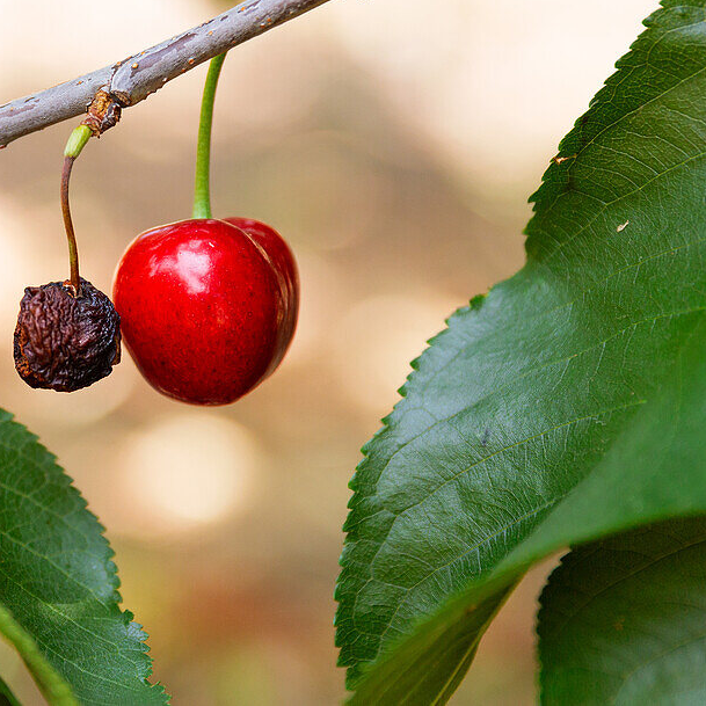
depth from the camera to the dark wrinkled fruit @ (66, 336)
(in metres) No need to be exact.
0.20 m

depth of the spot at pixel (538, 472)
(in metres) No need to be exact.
0.17 m

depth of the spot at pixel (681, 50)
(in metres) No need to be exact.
0.17 m

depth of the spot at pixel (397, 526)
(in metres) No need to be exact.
0.18 m

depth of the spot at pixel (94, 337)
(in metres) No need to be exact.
0.20 m

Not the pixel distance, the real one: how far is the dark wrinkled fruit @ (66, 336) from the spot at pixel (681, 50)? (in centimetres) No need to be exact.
8 cm

